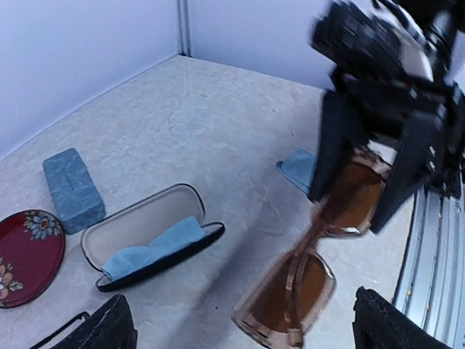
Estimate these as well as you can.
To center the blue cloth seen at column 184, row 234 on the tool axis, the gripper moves 6.8 cm left and 14.1 cm down.
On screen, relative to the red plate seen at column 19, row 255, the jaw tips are lower.
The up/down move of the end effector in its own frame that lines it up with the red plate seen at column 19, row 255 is 16.3 cm down.
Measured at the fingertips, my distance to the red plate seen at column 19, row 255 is 38.1 cm.
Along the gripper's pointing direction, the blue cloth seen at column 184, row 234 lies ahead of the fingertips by 21.2 cm.
